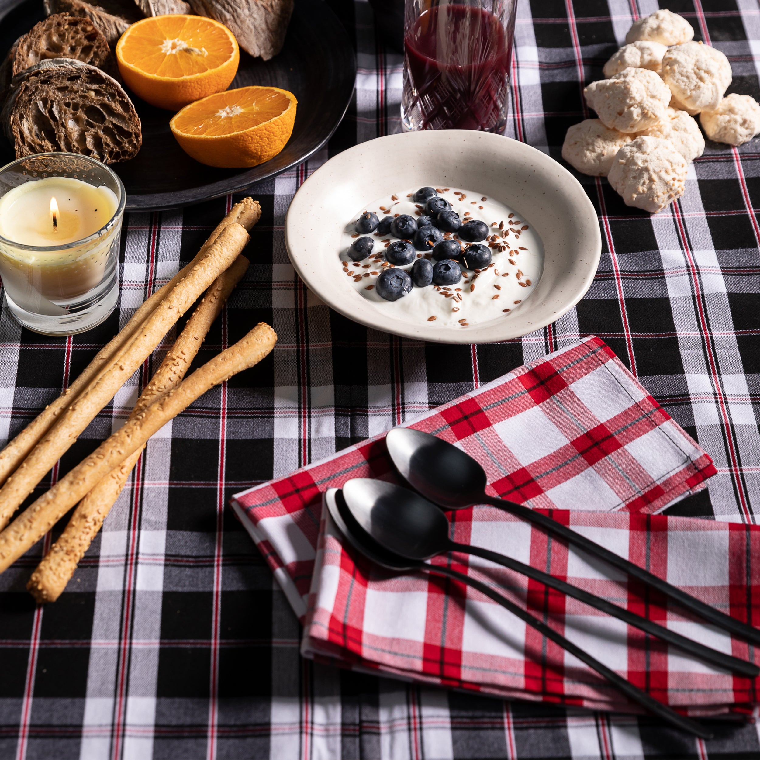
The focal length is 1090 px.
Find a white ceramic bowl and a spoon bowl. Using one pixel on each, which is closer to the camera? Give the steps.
White ceramic bowl: pixel (461, 170), depth ≈ 66.4 cm
Spoon bowl: pixel (397, 517), depth ≈ 51.7 cm
Depths: 51.7 < 66.4
Answer: spoon bowl
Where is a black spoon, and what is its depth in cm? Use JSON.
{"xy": [519, 613], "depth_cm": 48.8}
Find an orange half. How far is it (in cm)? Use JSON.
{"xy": [237, 126], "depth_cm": 66.1}
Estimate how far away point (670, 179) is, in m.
0.665
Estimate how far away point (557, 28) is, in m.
0.804
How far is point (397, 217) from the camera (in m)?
0.635
